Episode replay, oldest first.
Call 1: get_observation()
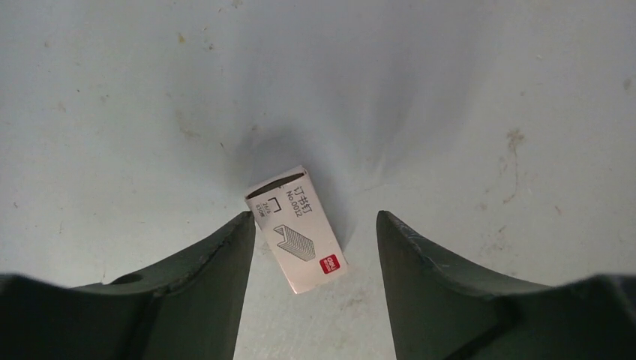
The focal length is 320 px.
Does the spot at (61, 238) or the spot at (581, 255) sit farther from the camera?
Ranking the spot at (61, 238) and the spot at (581, 255) by depth, the farther comes out as the spot at (581, 255).

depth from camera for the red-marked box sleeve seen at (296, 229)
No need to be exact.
From the lens, the red-marked box sleeve seen at (296, 229) is about 0.15 meters away.

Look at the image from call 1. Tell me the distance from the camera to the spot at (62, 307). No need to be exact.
The image puts the spot at (62, 307) at a depth of 0.04 meters.

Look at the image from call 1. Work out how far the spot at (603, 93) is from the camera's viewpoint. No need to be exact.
The estimated depth of the spot at (603, 93) from the camera is 0.18 meters.

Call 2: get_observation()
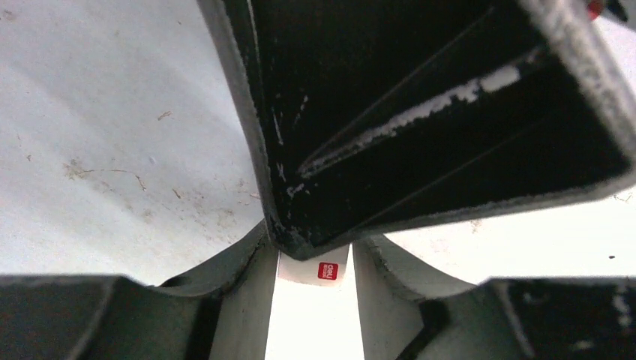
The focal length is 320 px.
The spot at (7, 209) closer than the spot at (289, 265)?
nope

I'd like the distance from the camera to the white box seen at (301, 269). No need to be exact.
In camera coordinates, the white box seen at (301, 269) has a depth of 0.14 meters.

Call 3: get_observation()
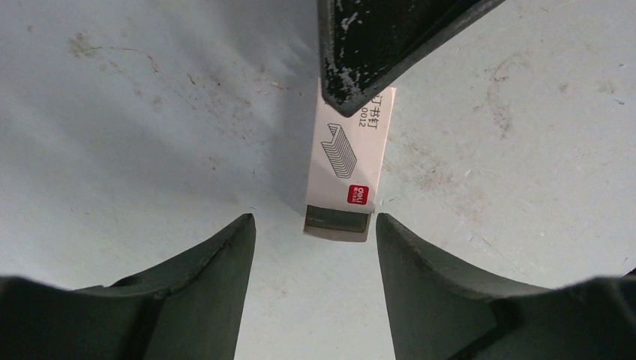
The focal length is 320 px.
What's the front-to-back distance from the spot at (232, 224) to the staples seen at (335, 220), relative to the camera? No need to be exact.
How much farther the staples seen at (335, 220) is than the spot at (232, 224) from the camera: 0.02 meters.

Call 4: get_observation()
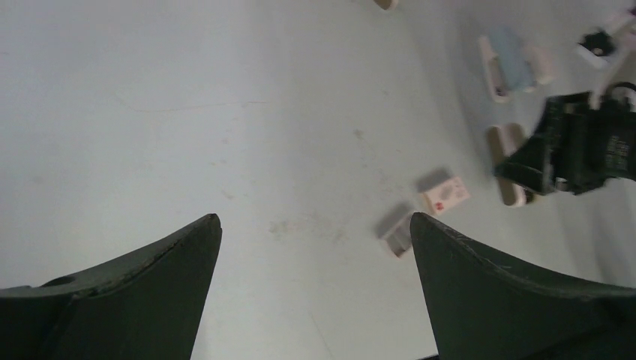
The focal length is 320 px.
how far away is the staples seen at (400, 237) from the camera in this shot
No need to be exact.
Relative to the camera, the staples seen at (400, 237) sit at a depth of 0.38 meters.

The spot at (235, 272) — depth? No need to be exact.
In camera coordinates, the spot at (235, 272) has a depth of 0.33 meters.

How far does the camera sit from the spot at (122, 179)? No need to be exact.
The distance between the lens and the spot at (122, 179) is 0.31 meters.

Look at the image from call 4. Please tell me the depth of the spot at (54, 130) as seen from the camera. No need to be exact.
The depth of the spot at (54, 130) is 0.31 meters.

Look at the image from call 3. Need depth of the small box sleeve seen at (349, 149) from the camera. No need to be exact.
The estimated depth of the small box sleeve seen at (349, 149) from the camera is 0.14 meters.

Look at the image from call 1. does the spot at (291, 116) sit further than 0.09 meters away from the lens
yep

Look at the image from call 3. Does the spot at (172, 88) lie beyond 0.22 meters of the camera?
nope

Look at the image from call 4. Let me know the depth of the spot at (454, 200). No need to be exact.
By my estimate, the spot at (454, 200) is 0.39 meters from the camera.

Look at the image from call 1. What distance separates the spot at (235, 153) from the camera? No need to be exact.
The spot at (235, 153) is at a depth of 0.15 meters.

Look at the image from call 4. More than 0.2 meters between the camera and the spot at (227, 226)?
yep

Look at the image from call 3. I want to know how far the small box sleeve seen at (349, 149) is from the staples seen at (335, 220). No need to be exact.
The estimated distance from the staples seen at (335, 220) to the small box sleeve seen at (349, 149) is 0.03 meters.

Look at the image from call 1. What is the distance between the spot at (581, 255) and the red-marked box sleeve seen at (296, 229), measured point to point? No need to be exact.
The spot at (581, 255) and the red-marked box sleeve seen at (296, 229) are 0.18 meters apart.

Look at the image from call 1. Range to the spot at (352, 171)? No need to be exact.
The spot at (352, 171) lies at roughly 0.16 meters from the camera.

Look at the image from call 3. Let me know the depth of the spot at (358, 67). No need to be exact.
The distance between the lens and the spot at (358, 67) is 0.08 meters.

